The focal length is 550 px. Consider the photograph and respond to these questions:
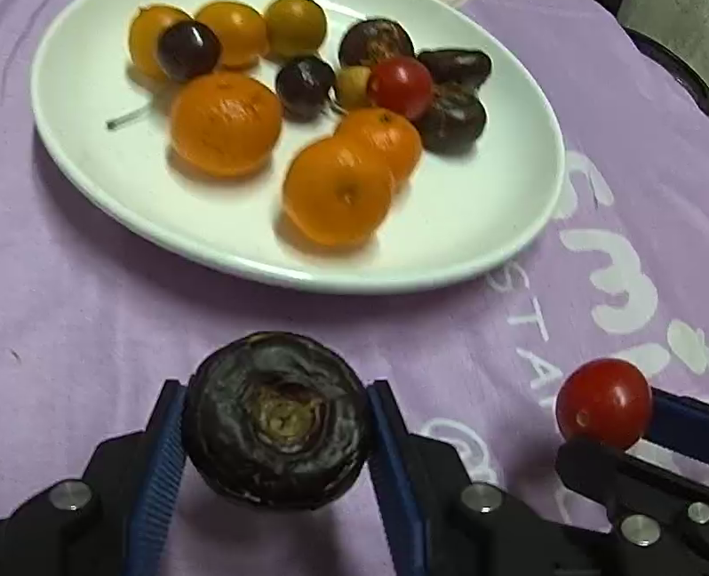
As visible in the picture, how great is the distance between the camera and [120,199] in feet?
0.593

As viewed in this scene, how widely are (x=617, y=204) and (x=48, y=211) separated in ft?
0.959

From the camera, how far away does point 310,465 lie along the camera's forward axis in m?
0.104

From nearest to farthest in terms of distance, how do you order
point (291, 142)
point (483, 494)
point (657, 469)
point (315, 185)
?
point (483, 494) < point (657, 469) < point (315, 185) < point (291, 142)

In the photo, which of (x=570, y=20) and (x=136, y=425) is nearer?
(x=136, y=425)

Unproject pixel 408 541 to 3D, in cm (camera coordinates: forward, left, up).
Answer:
(8.1, -1.0, -4.1)

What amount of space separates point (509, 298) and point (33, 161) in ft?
0.711

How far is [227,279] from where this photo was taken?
0.655ft

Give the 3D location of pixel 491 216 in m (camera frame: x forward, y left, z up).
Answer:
(0.239, -0.062, 0.031)

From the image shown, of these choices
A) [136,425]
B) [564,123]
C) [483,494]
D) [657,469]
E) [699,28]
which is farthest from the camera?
[699,28]

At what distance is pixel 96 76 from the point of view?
0.740ft

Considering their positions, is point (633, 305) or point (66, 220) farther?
point (633, 305)

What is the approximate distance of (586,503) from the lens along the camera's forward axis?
0.183m

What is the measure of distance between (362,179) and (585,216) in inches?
5.91

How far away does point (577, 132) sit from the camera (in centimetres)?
31.9

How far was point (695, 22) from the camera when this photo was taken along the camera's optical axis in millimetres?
1237

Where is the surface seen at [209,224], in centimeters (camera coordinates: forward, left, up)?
(20.1, 5.5, 2.4)

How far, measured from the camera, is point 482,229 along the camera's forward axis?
9.14 inches

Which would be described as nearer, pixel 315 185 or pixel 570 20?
pixel 315 185

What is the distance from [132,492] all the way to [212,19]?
0.233 m

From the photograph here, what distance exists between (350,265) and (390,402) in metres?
0.100

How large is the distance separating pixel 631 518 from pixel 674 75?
155.6cm

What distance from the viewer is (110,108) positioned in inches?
8.74
